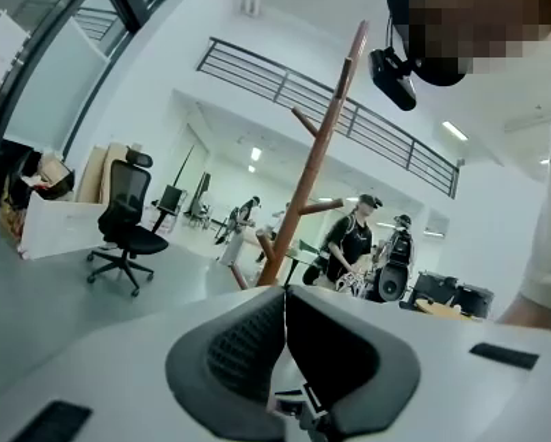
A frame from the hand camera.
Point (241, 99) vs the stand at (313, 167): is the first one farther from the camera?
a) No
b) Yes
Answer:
b
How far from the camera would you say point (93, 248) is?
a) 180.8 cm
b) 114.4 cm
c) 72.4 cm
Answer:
a
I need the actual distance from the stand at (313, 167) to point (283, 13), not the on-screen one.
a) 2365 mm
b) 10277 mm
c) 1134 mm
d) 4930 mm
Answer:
d
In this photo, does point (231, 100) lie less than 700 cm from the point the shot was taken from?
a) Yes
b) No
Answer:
a
